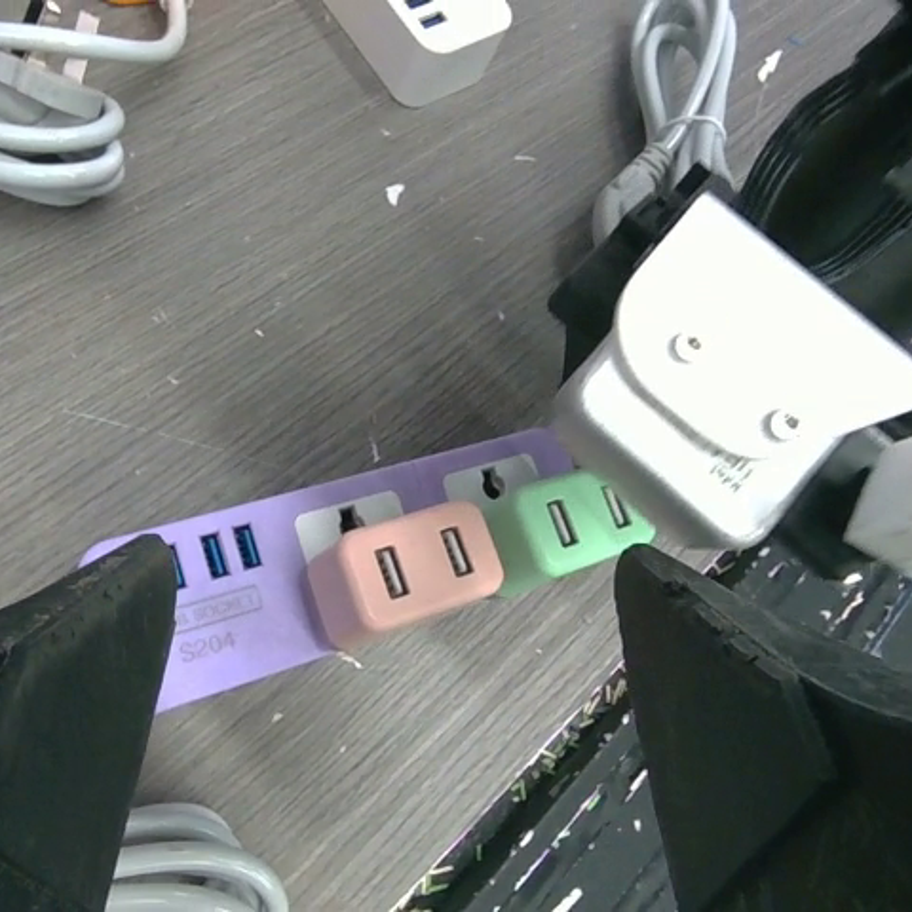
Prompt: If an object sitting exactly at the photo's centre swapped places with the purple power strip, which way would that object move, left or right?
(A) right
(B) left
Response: B

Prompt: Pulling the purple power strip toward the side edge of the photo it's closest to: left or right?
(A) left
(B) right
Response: A

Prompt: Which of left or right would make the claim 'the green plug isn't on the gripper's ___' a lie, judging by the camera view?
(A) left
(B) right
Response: B

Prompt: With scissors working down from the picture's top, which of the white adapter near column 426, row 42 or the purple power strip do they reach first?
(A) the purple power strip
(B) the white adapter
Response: B

